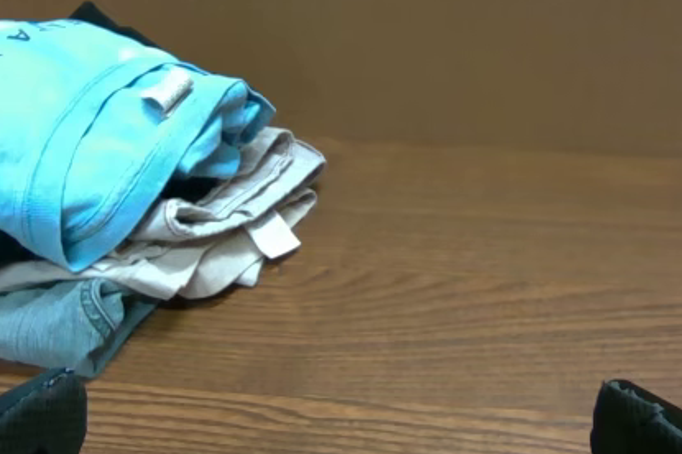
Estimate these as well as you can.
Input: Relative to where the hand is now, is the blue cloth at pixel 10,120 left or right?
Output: For the blue cloth at pixel 10,120, it's left.
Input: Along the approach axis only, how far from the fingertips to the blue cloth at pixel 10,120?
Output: About 215 millimetres along the axis.
